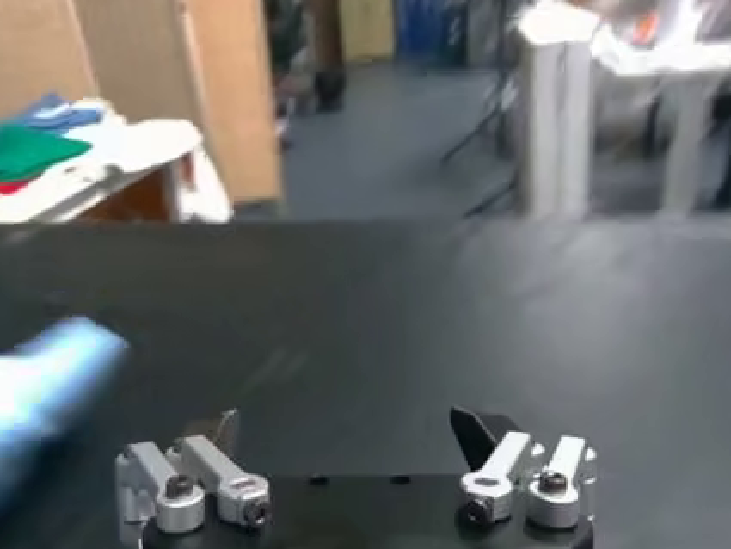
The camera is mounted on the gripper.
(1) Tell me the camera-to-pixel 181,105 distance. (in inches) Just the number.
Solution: 85.4
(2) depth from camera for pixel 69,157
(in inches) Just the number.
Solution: 40.1
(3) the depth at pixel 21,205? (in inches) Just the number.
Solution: 34.8
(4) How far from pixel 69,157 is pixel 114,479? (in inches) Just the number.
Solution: 34.8
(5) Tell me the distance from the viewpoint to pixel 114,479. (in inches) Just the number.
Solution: 12.2
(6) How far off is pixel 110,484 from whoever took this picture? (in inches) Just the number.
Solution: 12.1
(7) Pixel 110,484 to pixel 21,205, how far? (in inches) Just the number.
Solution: 29.5
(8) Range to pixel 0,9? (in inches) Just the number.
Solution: 79.1
